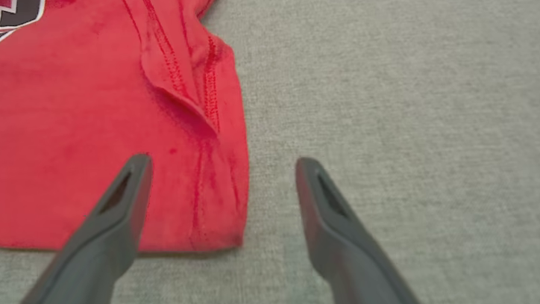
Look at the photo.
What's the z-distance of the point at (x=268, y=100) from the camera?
Approx. 6.6 in.

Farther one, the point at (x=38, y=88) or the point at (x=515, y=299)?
The point at (x=38, y=88).

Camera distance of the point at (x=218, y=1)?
Approx. 9.1 in.

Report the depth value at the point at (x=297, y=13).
Approx. 8.6 in.

